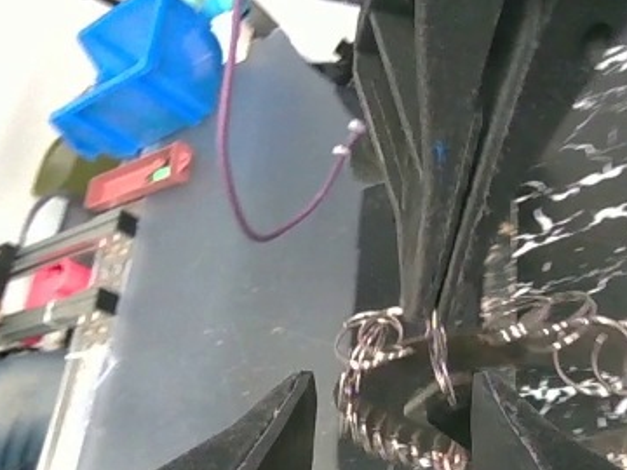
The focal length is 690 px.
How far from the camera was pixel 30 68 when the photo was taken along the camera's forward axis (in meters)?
2.542

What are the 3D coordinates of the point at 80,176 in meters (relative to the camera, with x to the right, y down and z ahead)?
(-0.759, -0.186, 2.387)

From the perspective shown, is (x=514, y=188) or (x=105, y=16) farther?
(x=105, y=16)

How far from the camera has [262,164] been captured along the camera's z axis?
2.602 feet

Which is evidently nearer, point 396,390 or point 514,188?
point 514,188

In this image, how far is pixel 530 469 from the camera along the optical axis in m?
0.086

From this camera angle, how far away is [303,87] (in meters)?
0.804

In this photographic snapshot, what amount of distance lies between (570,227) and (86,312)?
0.614m

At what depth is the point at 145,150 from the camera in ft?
3.289

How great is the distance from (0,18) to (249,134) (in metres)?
2.002

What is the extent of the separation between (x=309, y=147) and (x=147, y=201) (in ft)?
0.945

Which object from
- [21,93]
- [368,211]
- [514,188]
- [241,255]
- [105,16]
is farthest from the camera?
[21,93]

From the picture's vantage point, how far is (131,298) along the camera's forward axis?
86.0cm

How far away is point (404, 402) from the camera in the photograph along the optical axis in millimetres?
201

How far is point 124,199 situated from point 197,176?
0.140 m

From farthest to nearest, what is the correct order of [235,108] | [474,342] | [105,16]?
1. [105,16]
2. [235,108]
3. [474,342]

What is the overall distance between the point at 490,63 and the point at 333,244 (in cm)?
50.8

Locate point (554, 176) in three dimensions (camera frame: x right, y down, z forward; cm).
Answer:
(18.6, -4.6, 51.6)

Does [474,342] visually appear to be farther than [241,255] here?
No

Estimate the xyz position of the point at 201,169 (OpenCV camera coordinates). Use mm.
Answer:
(-136, -79, 878)

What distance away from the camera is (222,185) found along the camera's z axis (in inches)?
32.71

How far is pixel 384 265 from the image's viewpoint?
59.5 centimetres

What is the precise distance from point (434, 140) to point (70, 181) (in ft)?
7.779
